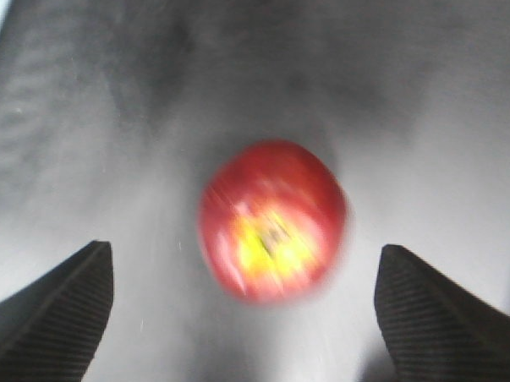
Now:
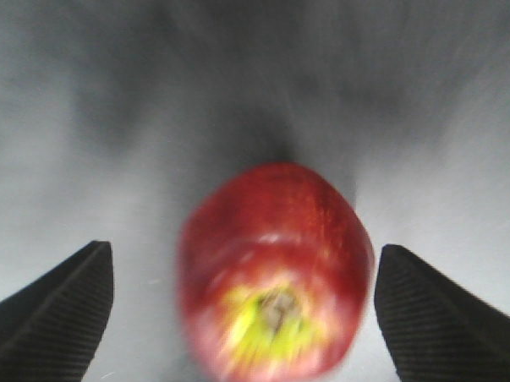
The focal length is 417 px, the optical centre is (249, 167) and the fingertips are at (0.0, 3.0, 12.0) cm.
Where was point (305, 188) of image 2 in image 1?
[289, 152]
